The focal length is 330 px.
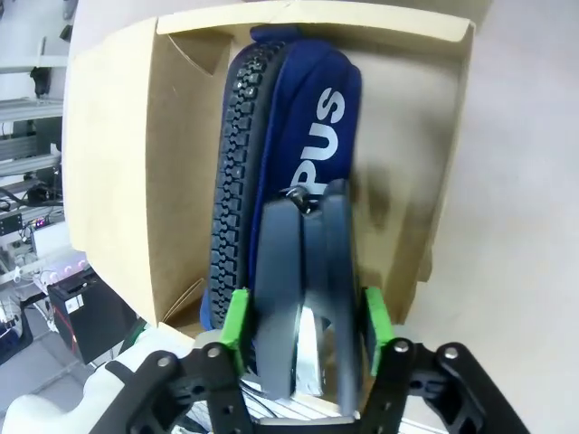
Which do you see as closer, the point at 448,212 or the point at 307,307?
the point at 307,307

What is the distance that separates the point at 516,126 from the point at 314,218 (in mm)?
168

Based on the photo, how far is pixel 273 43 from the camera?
15.5cm

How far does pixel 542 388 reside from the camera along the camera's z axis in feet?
0.671

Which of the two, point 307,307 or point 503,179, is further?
point 503,179

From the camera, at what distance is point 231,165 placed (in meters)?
0.159

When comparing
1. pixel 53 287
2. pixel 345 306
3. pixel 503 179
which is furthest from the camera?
pixel 53 287

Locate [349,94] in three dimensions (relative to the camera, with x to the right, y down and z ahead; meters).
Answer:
(0.039, -0.083, 0.197)

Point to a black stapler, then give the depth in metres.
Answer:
(304, 281), 0.126 metres

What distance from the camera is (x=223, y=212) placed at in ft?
0.535

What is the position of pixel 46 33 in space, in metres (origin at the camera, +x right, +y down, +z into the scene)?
(-1.702, -1.329, 1.518)

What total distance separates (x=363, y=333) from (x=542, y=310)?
0.182 m

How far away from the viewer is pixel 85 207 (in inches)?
11.81

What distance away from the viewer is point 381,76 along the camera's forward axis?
0.204 metres

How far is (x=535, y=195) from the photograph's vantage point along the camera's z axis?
0.181 meters

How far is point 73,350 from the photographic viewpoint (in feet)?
5.188

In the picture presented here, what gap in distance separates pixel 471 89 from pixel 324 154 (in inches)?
4.45

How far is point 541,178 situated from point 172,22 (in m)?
0.266
